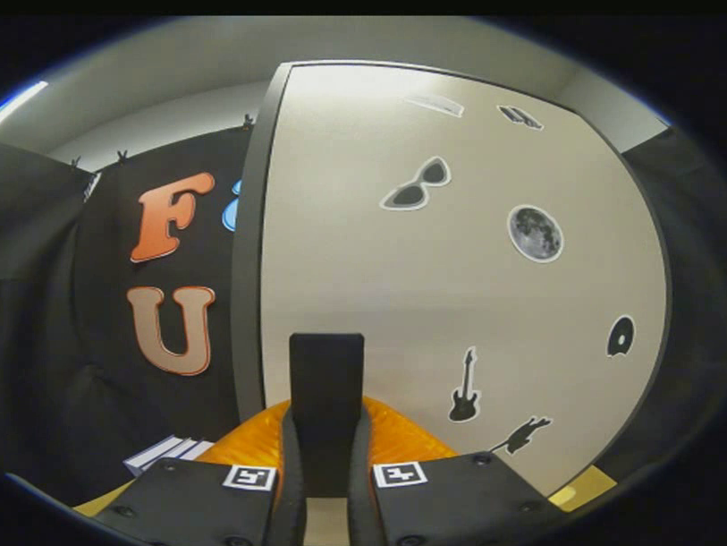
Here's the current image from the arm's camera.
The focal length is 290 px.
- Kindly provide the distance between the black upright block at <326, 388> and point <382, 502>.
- 6.3 centimeters
